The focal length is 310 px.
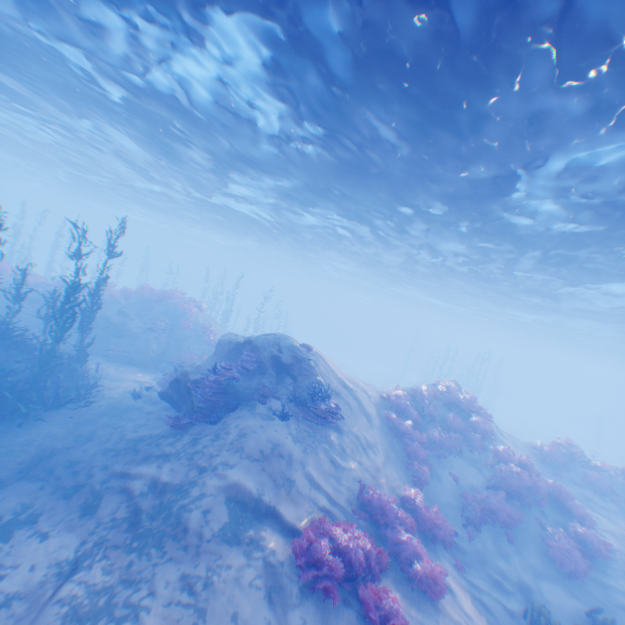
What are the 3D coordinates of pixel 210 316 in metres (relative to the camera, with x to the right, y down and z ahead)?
(-8.94, 0.39, 27.39)

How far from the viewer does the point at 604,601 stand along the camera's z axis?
10.2 metres

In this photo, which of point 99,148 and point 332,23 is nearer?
point 332,23

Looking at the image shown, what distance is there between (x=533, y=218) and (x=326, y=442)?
12.7 metres

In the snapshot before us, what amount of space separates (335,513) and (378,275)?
31.1 m

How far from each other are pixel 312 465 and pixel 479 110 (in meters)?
11.3

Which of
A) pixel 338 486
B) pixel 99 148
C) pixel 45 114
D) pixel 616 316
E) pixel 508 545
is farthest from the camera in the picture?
pixel 616 316

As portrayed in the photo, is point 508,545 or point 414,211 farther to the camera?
point 414,211

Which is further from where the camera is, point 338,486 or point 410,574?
point 338,486

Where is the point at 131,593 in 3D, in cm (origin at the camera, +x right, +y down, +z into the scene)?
(-340, 527, 586)

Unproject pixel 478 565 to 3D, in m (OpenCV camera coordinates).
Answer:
(5.59, 8.55, 10.55)

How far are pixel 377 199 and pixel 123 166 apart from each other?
20.7 metres

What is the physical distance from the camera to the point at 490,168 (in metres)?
11.0

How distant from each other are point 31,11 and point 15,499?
14.7m

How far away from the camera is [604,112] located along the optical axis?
7586 millimetres

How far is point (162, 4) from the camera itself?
8.37 meters

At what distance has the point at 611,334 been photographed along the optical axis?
100 ft

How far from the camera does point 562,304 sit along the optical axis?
25344mm

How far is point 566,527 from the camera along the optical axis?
12047mm

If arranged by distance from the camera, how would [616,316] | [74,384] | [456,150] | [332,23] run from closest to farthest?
[332,23] → [456,150] → [74,384] → [616,316]

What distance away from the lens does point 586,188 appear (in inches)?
415

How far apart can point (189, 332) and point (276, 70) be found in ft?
55.1

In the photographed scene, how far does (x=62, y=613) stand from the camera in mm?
5547
